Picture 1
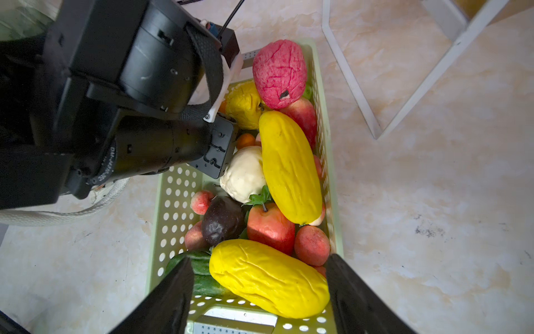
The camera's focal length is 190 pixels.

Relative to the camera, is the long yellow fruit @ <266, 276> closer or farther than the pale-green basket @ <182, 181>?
closer
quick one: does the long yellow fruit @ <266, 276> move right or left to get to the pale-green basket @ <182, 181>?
left
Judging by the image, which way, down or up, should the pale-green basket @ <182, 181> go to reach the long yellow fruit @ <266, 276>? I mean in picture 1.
down
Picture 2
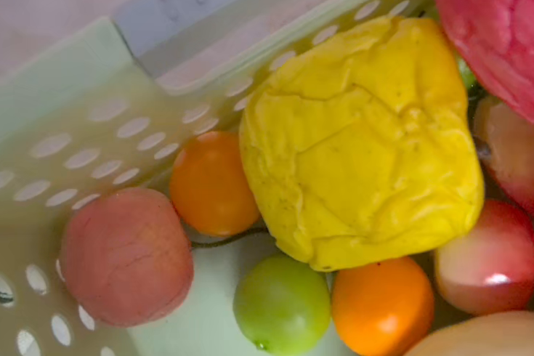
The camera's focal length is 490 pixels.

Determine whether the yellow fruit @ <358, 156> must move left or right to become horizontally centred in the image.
left
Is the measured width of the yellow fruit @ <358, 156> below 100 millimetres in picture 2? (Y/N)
Y
